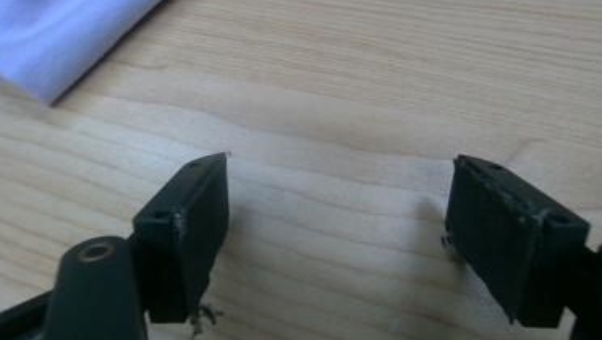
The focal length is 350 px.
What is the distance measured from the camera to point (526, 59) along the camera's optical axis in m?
0.134

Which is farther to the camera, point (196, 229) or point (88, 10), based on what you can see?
point (88, 10)

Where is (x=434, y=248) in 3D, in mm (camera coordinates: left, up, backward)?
(-39, -23, -103)

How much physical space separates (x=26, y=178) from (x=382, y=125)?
0.391 ft

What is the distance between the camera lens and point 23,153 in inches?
4.66

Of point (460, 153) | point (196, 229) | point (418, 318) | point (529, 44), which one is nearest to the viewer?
point (196, 229)

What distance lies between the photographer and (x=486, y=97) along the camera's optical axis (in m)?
0.126

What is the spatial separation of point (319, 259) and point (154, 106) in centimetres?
8.0

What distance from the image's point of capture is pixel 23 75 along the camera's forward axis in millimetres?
114

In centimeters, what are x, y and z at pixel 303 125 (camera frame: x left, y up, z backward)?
(-0.1, 1.5, -12.2)

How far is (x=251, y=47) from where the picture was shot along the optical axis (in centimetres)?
13.8

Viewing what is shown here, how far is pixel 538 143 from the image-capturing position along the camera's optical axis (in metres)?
0.118

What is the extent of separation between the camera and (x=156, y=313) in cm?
6.7

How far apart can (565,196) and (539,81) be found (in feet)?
0.151

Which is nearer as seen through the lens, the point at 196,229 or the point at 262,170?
the point at 196,229

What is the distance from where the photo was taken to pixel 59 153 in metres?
0.118

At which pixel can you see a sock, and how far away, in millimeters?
(60,18), 128 millimeters

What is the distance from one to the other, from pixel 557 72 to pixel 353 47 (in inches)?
3.05
